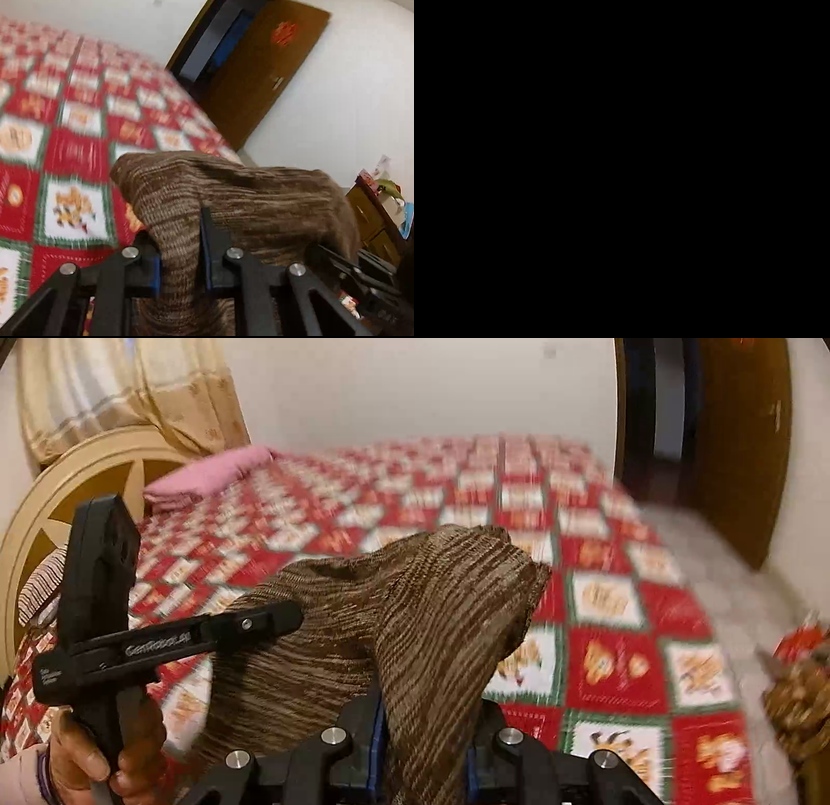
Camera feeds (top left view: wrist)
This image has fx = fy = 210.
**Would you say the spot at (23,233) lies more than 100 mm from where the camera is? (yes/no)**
Yes.

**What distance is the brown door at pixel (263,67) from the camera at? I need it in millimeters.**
Roughly 2085 mm.

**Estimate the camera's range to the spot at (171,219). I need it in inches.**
Roughly 4.0 in.

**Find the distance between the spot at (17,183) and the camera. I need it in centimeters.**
Roughly 15.6 cm.

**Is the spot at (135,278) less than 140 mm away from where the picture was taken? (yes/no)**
Yes.

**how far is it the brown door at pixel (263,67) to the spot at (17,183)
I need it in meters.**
Roughly 2.410 m.

